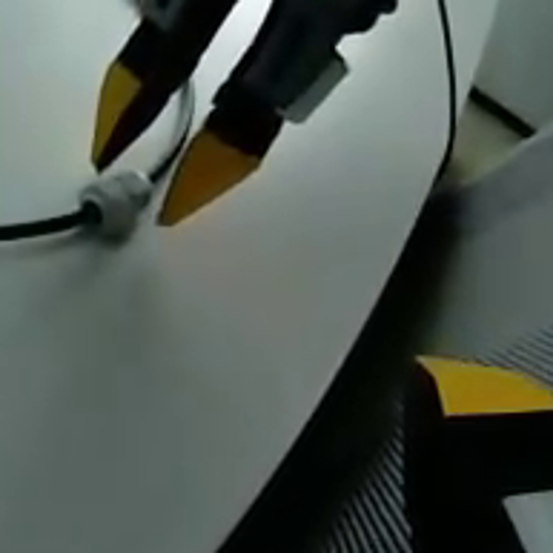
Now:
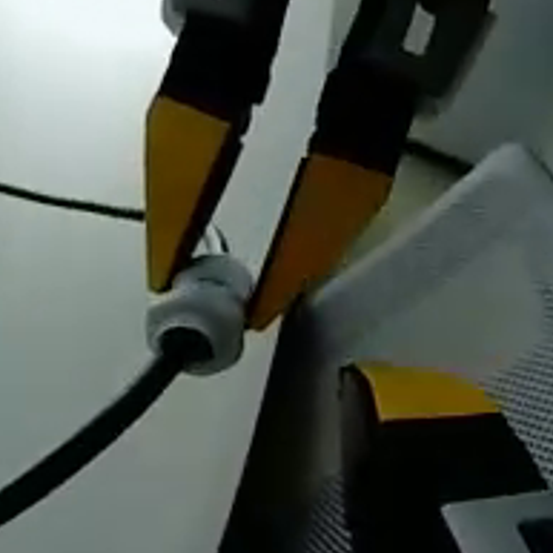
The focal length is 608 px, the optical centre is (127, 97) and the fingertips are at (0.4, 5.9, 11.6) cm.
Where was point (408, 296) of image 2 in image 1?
[548, 187]
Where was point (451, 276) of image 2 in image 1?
out of view
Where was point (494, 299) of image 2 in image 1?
out of view
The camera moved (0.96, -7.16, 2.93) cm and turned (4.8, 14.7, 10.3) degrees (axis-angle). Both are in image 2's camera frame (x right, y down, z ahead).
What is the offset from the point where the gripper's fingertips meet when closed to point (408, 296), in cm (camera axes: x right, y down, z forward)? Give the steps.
In image 1: (548, 187)
Lens distortion: too large to triangulate
Depth ≈ 30.9 cm
Right of the camera ≈ 16.2 cm
Down from the camera ≈ 11.4 cm
From the fingertips = (right, down, depth) - fingertips = (16.2, 11.4, 30.9) - (0.4, 5.9, 11.6) = (15.8, 5.5, 19.3) cm
Between the fingers? no
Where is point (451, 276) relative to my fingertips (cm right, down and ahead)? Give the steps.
In image 1: out of view, so can't triangulate
Depth ≈ 28.8 cm
Right of the camera ≈ 17.7 cm
Down from the camera ≈ 9.8 cm
From the fingertips = (right, down, depth) - fingertips = (17.7, 9.8, 28.8) - (0.4, 5.9, 11.6) = (17.3, 3.9, 17.2) cm
Between the fingers? no
